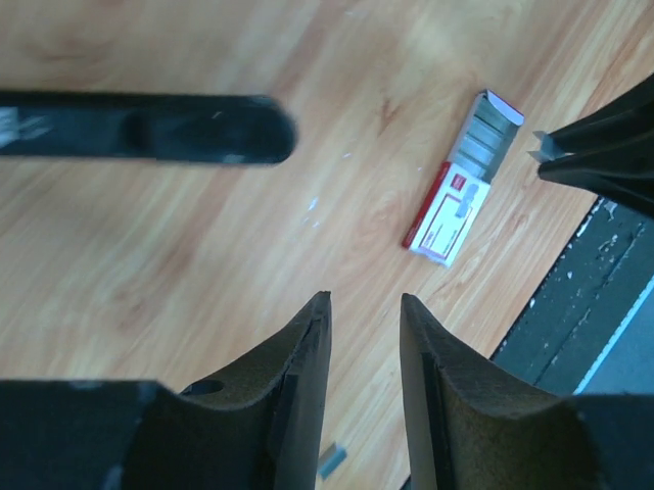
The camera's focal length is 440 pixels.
> Please say distance from gripper finger tip until the red-and-white box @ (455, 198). I need it in inches.
about 7.1 inches
